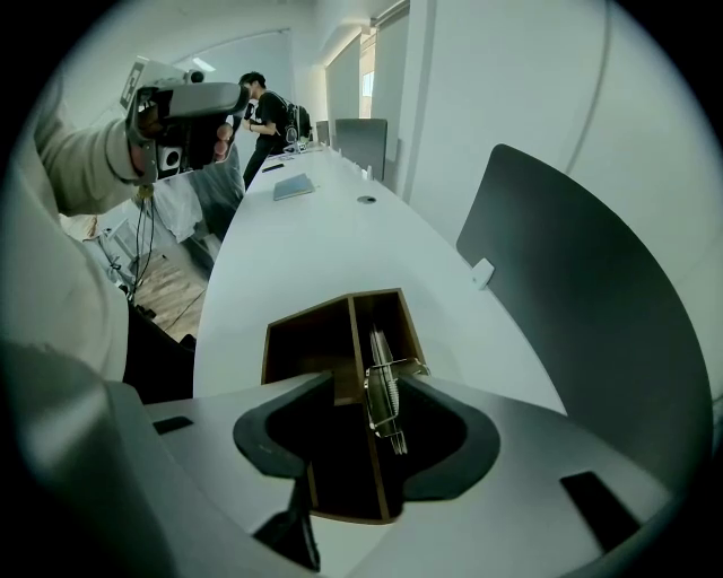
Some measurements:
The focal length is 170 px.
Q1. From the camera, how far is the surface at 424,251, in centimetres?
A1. roughly 37.9 centimetres

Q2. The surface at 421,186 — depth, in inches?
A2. roughly 21.7 inches

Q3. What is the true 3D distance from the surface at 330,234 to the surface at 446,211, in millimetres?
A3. roughly 372 millimetres

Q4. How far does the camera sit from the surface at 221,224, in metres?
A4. roughly 0.595 metres

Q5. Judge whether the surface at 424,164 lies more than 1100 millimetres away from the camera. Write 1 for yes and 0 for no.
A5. 0

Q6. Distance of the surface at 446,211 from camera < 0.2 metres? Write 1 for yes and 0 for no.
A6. 0

